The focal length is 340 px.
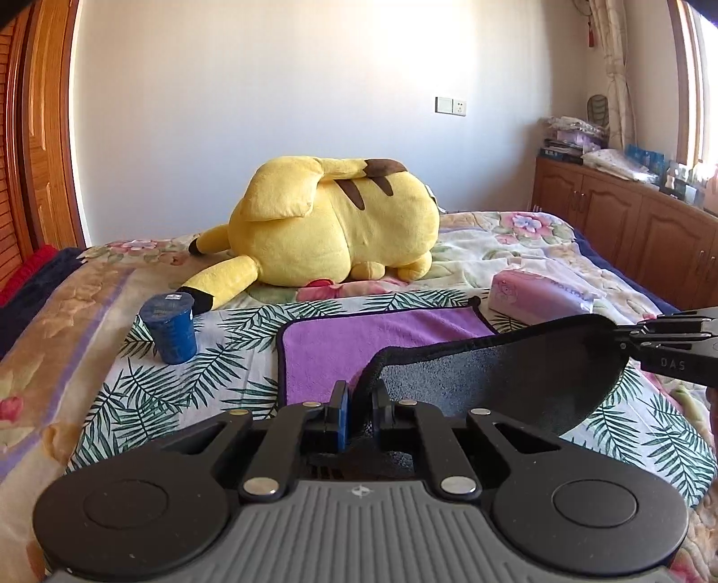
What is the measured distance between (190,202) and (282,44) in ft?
2.672

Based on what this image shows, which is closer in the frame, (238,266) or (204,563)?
(204,563)

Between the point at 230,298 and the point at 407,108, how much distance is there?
1.292 metres

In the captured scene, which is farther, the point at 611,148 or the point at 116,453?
the point at 611,148

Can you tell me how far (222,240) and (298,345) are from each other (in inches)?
13.45

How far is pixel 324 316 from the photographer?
420mm

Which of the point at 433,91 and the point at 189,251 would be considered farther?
the point at 433,91

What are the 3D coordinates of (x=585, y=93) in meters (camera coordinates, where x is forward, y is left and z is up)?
(1.323, -1.316, 1.280)

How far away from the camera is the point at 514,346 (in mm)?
186

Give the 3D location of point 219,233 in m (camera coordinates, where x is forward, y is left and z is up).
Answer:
(0.590, 0.274, 0.147)

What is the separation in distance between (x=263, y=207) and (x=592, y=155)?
4.914ft

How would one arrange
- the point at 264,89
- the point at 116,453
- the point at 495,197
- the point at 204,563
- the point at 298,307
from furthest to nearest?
1. the point at 495,197
2. the point at 264,89
3. the point at 298,307
4. the point at 116,453
5. the point at 204,563

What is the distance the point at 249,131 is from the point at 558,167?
4.858ft

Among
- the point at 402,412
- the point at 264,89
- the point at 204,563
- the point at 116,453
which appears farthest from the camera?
the point at 264,89

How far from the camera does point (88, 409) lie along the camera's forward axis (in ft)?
0.853

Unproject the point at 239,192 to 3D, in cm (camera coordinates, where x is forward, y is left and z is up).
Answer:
(134.7, 54.5, 52.3)

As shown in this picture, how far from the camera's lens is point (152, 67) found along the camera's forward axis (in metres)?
0.936

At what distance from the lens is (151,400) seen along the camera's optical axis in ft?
0.911

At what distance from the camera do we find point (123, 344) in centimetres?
33.3

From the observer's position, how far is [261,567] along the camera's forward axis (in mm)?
38

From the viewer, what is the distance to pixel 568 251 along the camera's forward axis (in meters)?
0.752

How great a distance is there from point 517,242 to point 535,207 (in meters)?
0.994

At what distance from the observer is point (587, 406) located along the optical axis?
0.189 m
